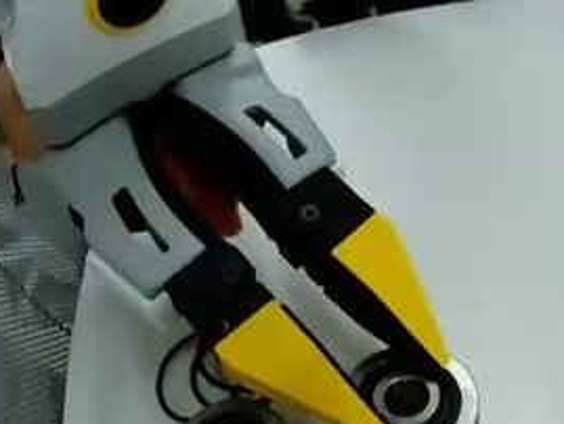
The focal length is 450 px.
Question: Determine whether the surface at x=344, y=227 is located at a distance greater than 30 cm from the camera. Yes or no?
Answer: No.

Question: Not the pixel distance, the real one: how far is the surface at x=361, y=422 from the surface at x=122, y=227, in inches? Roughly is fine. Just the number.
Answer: 3

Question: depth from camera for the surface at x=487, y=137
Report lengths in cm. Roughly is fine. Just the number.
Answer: 25

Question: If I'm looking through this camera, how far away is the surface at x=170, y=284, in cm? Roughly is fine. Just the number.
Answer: 12

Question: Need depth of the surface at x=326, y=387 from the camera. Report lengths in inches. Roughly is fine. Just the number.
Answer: 4

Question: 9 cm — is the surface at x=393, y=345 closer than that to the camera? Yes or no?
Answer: No.

